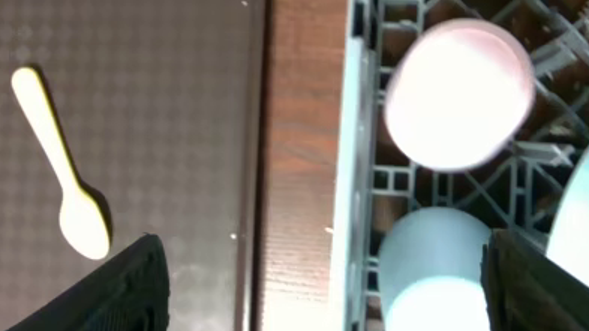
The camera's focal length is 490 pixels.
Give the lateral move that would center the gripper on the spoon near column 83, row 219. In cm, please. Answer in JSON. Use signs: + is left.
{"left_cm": 17.9}
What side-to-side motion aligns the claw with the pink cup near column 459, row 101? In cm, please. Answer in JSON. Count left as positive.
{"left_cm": -6.1}
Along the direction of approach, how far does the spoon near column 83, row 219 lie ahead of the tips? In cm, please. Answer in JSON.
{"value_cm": 22.4}
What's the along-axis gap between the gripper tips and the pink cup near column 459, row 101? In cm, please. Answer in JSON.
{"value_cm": 11.9}
